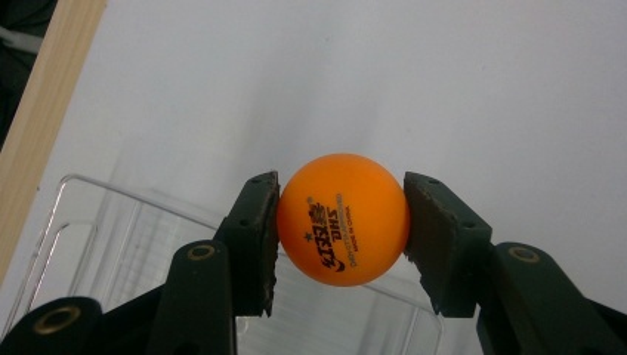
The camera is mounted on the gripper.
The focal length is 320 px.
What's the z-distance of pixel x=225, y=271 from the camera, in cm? About 6.2 cm from the camera.
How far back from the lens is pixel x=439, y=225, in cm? 7.2 cm, roughly.
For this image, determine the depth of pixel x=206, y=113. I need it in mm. Its depth is about 300 mm.
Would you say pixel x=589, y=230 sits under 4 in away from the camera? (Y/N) N.
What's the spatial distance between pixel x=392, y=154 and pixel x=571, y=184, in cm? About 12.3 cm, straight-line.
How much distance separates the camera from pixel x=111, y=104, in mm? Roughly 329 mm from the viewpoint.
